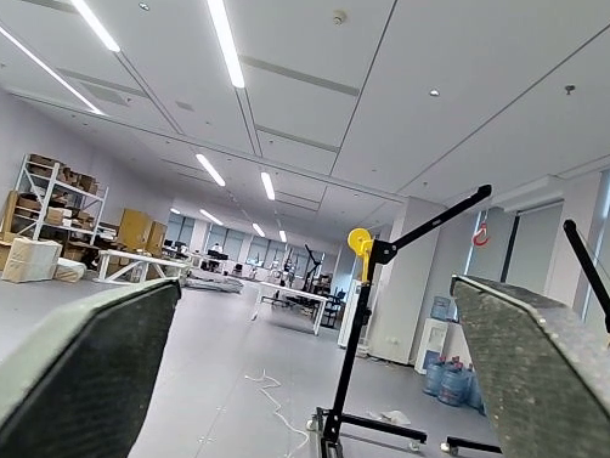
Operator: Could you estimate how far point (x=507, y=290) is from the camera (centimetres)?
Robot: 7.6 centimetres
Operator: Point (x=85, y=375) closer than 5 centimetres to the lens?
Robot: no
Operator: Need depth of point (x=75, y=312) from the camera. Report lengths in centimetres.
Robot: 6.6 centimetres
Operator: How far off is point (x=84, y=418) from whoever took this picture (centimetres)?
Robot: 6.0 centimetres
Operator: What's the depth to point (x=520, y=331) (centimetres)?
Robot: 6.7 centimetres
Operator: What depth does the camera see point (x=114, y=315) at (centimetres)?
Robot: 7.1 centimetres
